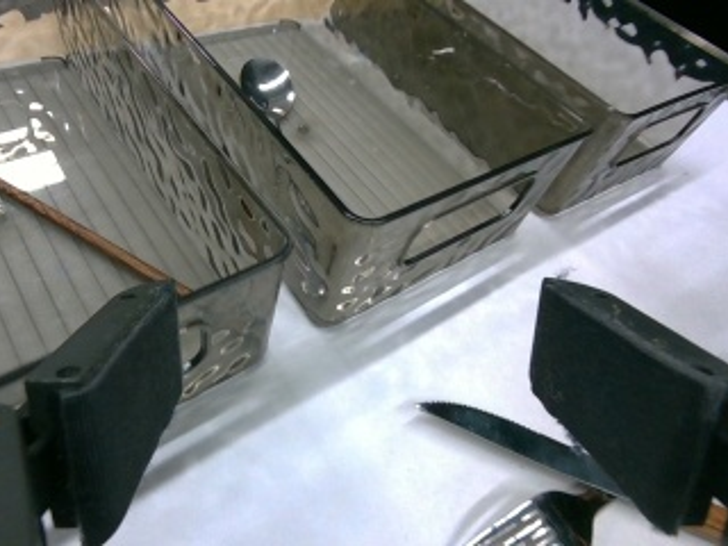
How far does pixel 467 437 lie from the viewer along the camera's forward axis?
0.718ft

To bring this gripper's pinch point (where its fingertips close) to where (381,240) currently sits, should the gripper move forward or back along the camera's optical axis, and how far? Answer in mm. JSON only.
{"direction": "forward", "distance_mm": 77}

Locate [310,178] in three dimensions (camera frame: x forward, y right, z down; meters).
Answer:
(0.183, -0.020, -0.035)

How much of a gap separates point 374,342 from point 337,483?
0.222ft

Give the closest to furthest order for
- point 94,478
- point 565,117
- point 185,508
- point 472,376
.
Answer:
point 94,478
point 185,508
point 472,376
point 565,117

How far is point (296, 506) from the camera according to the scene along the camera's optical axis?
0.183 meters

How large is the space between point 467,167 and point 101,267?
229 mm

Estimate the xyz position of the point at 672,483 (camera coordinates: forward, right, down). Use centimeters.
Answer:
(7.3, 4.3, 3.0)

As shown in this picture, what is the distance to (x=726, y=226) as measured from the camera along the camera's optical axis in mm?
366

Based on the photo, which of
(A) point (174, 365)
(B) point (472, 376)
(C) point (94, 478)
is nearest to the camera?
(C) point (94, 478)

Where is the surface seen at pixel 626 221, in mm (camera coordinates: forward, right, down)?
(343, 173, -34)

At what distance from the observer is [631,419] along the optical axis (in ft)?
0.259

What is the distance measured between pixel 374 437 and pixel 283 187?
11.1 centimetres

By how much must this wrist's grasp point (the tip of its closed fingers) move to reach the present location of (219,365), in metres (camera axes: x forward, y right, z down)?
(0.073, -0.055, 0.028)

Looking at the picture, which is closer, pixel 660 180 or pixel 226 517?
pixel 226 517

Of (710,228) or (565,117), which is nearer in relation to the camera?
(565,117)

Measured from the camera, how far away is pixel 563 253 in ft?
1.010

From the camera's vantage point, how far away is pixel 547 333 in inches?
3.79

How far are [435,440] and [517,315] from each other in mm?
89

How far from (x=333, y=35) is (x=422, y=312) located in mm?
259

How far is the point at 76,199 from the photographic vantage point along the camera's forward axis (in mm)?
241

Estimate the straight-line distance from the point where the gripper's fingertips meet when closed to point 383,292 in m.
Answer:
0.125

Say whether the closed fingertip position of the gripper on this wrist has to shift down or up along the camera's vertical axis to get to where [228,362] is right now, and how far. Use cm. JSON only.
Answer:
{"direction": "down", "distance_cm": 2.8}

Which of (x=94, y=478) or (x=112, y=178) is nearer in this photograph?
(x=94, y=478)

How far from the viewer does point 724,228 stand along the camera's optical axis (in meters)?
0.364

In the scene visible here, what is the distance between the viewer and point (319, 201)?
0.185 m

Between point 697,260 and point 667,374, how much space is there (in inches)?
12.34
